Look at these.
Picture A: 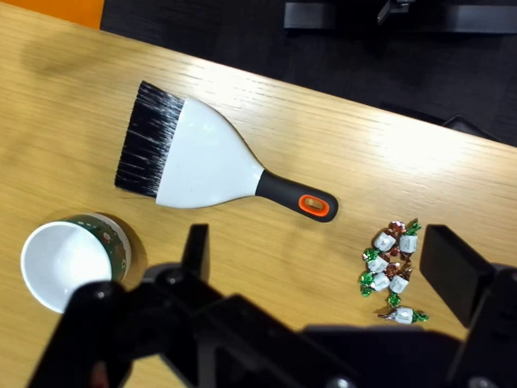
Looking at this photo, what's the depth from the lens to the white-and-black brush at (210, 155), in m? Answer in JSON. {"value_m": 0.513}
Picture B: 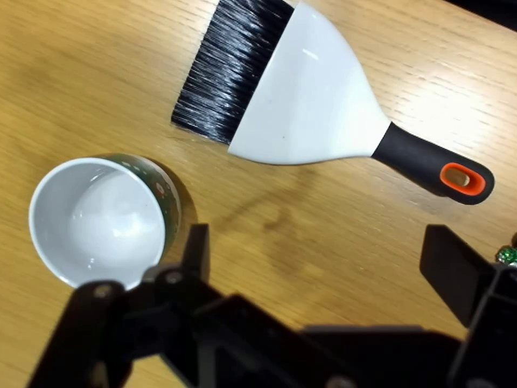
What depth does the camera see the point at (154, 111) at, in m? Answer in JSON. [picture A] {"value_m": 0.516}
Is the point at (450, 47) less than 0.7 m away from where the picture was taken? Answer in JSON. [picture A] {"value": false}
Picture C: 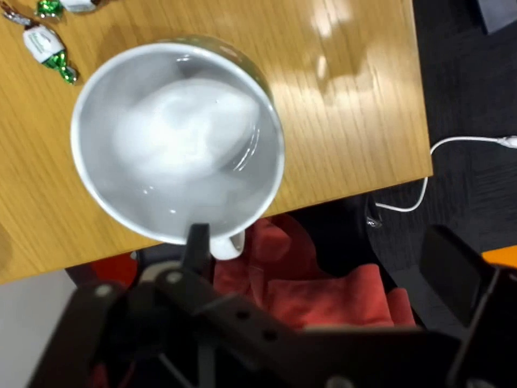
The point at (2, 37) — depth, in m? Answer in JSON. {"value_m": 0.270}
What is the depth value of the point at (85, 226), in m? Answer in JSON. {"value_m": 0.343}
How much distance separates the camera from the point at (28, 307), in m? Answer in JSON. {"value_m": 0.965}
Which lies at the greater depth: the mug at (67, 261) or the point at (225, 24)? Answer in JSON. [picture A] {"value": "point at (225, 24)"}
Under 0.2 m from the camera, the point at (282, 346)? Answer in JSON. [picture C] {"value": true}
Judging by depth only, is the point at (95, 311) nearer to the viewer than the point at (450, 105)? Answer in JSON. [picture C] {"value": true}
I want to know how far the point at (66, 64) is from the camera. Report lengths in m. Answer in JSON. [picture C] {"value_m": 0.273}
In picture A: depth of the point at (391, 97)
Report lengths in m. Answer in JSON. {"value_m": 1.245}
